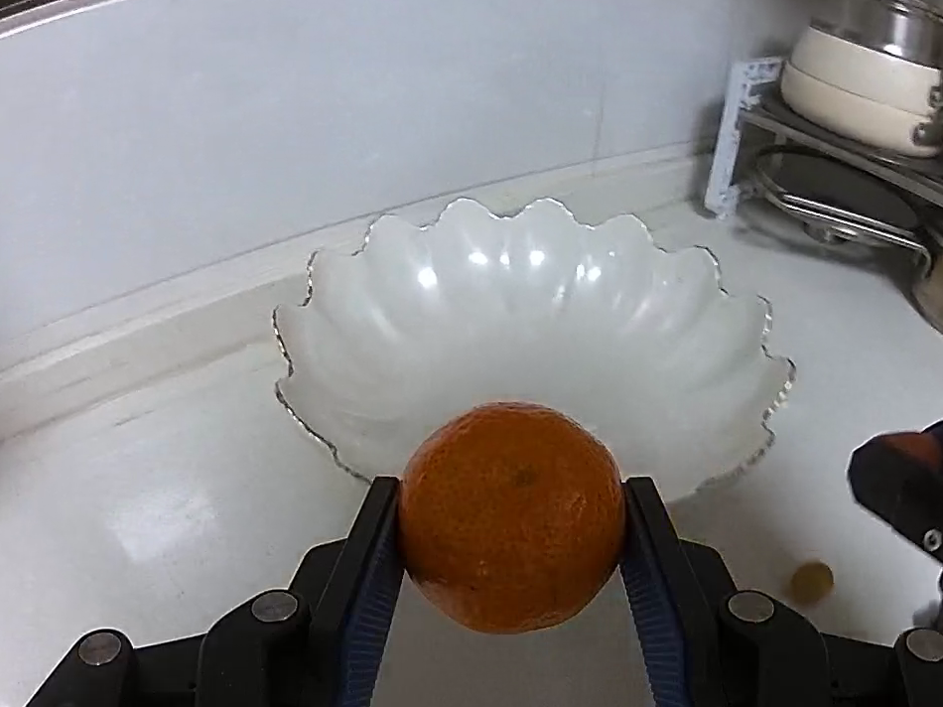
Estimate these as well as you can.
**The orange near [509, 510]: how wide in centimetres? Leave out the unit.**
3.9

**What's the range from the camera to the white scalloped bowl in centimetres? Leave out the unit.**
42.7

